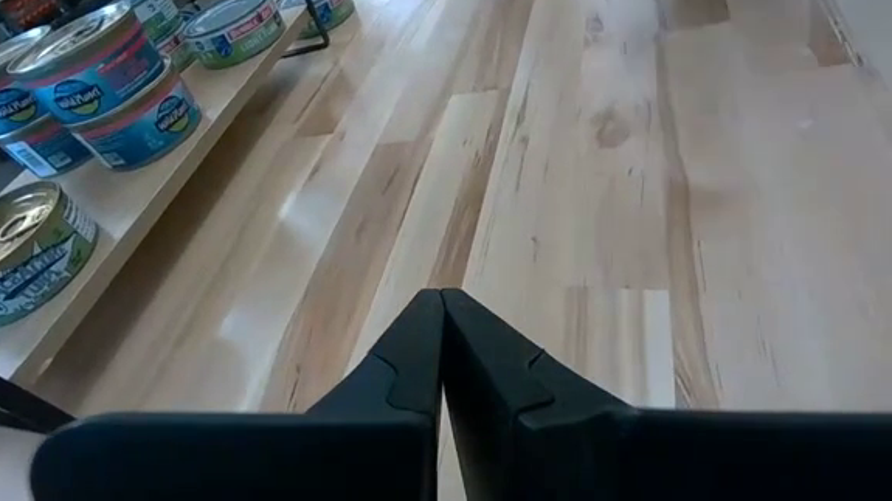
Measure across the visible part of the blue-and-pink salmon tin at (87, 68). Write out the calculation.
Real size ≈ 7.6 cm
Endpoints: (37, 98), (144, 34)
Size in the image = √((144 − 37)² + (98 − 34)²) = 125 px
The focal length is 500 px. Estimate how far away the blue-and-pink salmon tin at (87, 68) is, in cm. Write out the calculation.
Depth = focal length × real size ÷ size in the image = 500 × 7.6 ÷ 125 = 30.4 cm
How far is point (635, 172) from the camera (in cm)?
25.2
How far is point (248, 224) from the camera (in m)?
0.336
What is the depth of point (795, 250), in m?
0.195
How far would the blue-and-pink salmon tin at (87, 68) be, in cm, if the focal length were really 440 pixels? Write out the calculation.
Depth = focal length × real size ÷ size in the image = 440 × 7.6 ÷ 125 = 26.8 cm
